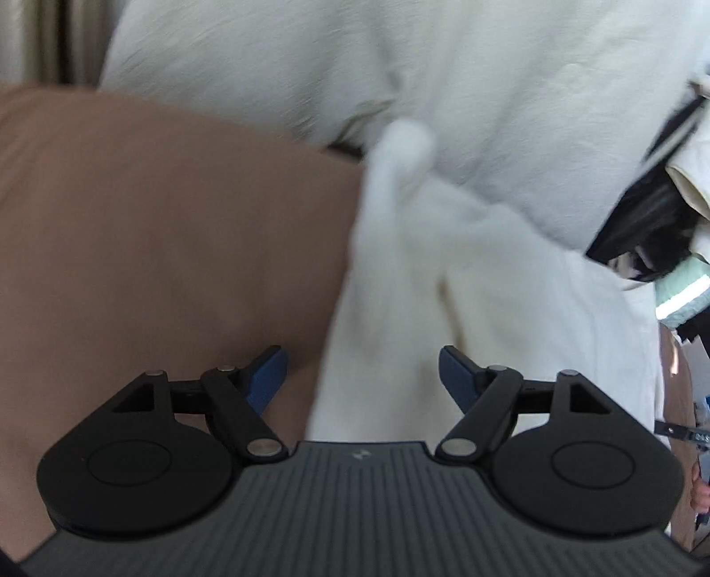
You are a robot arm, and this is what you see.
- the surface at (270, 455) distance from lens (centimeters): 6.2
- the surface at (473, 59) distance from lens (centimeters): 28.1
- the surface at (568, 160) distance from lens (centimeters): 38.9
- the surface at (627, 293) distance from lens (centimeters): 35.7
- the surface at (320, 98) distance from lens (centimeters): 35.8
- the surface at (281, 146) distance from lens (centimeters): 18.9
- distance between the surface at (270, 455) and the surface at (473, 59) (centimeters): 39.3
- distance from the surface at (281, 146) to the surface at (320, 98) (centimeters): 22.5
